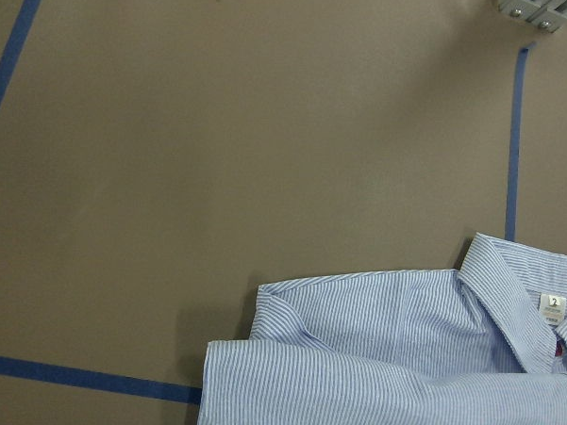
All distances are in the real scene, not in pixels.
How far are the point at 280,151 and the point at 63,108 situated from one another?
14.9 cm

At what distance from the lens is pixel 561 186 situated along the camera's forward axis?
15.44 inches

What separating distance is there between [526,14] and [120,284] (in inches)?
16.70

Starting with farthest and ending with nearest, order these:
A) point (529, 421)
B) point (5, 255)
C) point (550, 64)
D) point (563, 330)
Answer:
point (550, 64) > point (563, 330) > point (529, 421) > point (5, 255)

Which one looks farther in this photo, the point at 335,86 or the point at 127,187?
the point at 335,86

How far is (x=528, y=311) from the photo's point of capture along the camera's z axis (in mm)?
345

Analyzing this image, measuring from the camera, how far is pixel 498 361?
334 mm

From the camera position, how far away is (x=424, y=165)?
1.169 ft

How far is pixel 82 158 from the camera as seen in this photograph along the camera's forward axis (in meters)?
0.29

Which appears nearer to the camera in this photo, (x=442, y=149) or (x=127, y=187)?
(x=127, y=187)

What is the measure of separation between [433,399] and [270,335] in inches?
4.60

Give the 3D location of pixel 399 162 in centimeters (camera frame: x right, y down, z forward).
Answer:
(9.3, -4.0, 35.1)

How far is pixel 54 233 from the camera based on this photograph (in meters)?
0.27

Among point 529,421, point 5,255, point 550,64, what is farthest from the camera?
point 550,64

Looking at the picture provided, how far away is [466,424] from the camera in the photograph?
293mm

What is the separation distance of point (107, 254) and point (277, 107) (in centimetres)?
16.0

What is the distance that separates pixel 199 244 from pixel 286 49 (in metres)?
0.17

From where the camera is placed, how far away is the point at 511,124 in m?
0.39

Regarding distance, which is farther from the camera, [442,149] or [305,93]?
[442,149]

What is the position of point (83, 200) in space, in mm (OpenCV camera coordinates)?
(-128, -8, 282)

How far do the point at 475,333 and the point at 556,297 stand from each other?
0.09 meters

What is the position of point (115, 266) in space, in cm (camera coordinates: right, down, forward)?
(-10.7, 3.4, 27.9)

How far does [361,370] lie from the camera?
0.898 feet
